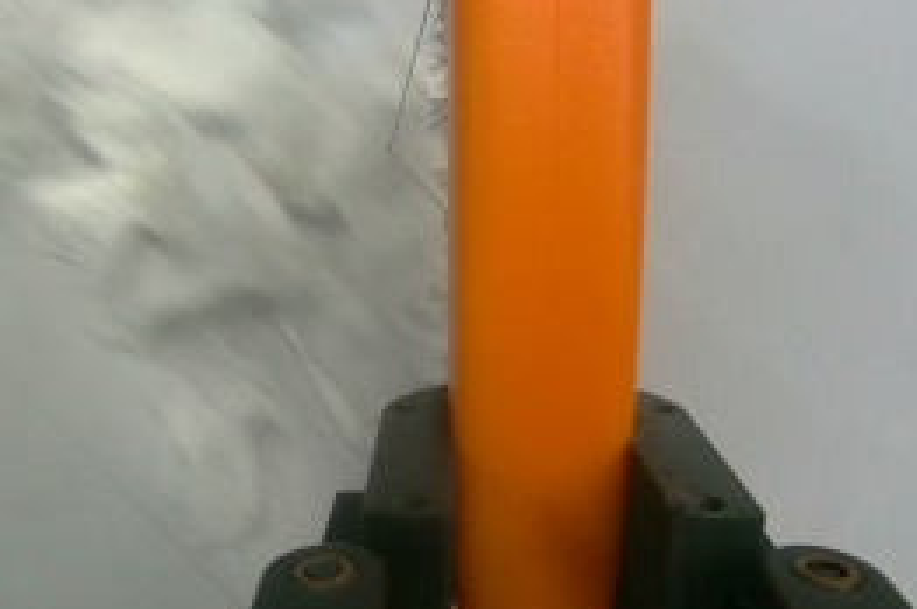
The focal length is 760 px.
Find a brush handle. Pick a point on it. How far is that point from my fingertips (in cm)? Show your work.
Where the fingertips would meet: pixel (521, 453), depth ≈ 11.2 cm
Brush handle: pixel (547, 47), depth ≈ 8.0 cm
Forward = object depth - fingertip depth = 8.0 - 11.2 = -3.2 cm
Right of the fingertips ≈ 0.0 cm
Down from the fingertips ≈ -4.5 cm
Straight-line distance = √(forward² + right² + down²) = √((-3.2)² + 0.0² + (-4.5)²) = 5.5 cm
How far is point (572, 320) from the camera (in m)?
0.086
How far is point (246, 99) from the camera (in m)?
0.211
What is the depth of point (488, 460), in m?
0.089
